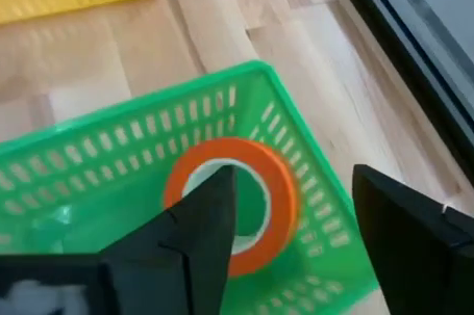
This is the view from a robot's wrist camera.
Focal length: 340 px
What's the left-right and up-down distance between where the gripper is pointing and the green basket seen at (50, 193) (cm)?
Left 12 cm, then down 3 cm.

I need to line up with the orange-red tape roll. How far sideways (cm)?
Left 3 cm.

Along the approach vector, what's the offset from the TCP to the green basket (cm)?
Roughly 4 cm.

How far is the orange-red tape roll in front of your fingers, counting only the direction they point (cm)?
Roughly 4 cm.

